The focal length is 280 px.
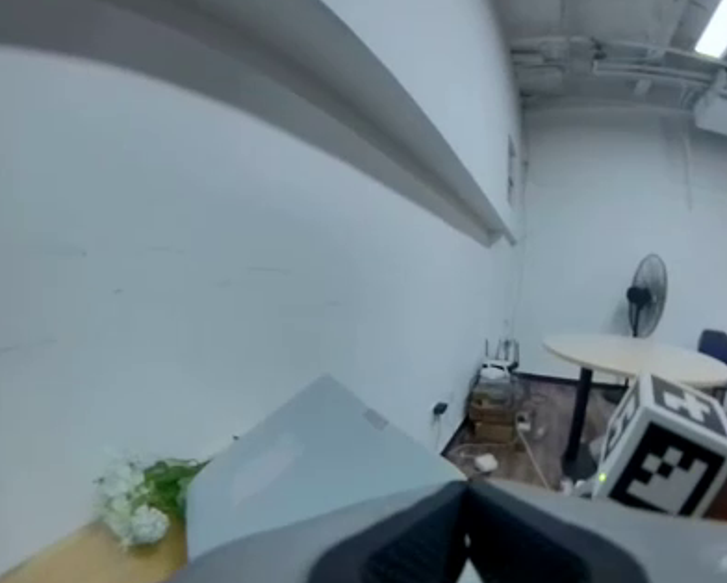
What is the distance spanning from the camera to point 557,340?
120.0cm

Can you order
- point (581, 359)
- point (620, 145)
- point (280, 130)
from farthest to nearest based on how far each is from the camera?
point (620, 145) > point (581, 359) > point (280, 130)

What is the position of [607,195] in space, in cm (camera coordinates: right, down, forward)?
(224.1, -106.3, 203.4)

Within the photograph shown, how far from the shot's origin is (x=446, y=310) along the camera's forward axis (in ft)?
4.37

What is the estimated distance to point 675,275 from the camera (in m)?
1.61

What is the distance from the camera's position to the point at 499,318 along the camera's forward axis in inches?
90.19

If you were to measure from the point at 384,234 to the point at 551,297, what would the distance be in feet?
7.44

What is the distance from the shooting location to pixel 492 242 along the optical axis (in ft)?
6.75

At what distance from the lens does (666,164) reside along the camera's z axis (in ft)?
5.46

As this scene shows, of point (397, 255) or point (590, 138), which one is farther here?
point (590, 138)

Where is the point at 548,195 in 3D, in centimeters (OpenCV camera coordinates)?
(174.9, -103.9, 237.6)

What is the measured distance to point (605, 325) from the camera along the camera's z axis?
6.578 feet

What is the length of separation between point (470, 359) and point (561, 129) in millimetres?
2598

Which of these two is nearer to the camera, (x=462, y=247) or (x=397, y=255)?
(x=397, y=255)

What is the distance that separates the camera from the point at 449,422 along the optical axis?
140.5 cm

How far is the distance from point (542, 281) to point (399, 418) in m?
2.23

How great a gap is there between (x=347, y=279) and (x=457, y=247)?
0.90 metres
